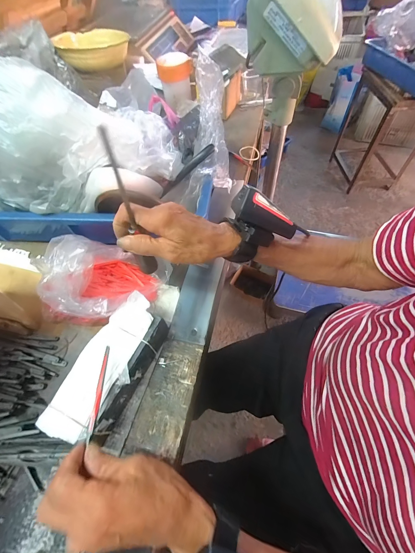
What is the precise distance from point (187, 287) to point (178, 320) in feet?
0.161

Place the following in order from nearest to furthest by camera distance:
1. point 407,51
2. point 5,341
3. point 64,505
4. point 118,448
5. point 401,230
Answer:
point 64,505
point 401,230
point 118,448
point 5,341
point 407,51

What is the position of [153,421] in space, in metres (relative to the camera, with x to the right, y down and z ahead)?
(-0.063, 0.168, 0.292)

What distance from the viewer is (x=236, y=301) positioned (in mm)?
1036

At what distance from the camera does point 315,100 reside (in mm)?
1801

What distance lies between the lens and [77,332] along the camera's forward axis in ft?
1.176

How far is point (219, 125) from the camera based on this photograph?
0.412m

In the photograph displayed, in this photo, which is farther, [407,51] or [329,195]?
[329,195]

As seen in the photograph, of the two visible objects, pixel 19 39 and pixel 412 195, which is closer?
pixel 19 39

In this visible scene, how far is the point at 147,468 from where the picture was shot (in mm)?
208

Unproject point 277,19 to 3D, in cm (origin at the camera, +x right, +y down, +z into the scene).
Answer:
(10.2, -37.2, 36.7)

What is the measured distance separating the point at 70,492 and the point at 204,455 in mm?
722

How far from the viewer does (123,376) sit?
0.910 ft

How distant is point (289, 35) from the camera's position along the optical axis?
1.238ft

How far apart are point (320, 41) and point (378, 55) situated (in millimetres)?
992

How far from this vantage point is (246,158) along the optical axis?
1.801ft

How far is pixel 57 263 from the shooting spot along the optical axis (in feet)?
1.038

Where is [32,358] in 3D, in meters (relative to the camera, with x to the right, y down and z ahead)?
(-0.224, 0.105, 0.324)

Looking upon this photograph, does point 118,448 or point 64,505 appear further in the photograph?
point 118,448

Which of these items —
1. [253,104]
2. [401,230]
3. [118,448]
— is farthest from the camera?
[253,104]

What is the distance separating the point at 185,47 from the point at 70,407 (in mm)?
1152

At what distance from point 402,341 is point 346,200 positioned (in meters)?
1.334

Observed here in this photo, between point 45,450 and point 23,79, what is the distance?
1.331 feet
